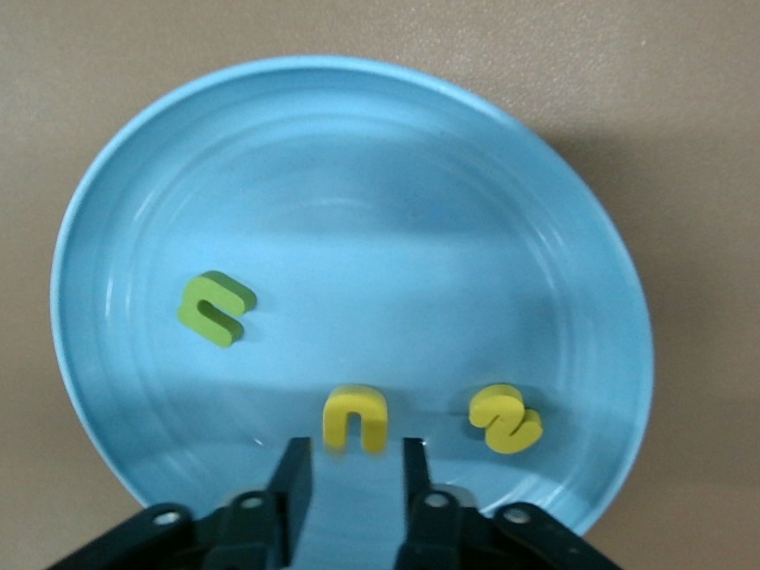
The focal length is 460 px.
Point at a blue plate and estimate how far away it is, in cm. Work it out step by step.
Location: (356, 178)
Opposite edges: (59, 363), (631, 259)
Span in the image = √((631 - 59)² + (363 - 259)²) = 581 px
Physical span ≈ 18.9 cm
Distance = focal length × physical span / span in the image = 460 × 18.9 / 581 = 15.0 cm
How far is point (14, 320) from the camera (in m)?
0.19
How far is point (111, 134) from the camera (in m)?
0.16
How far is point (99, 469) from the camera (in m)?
0.21
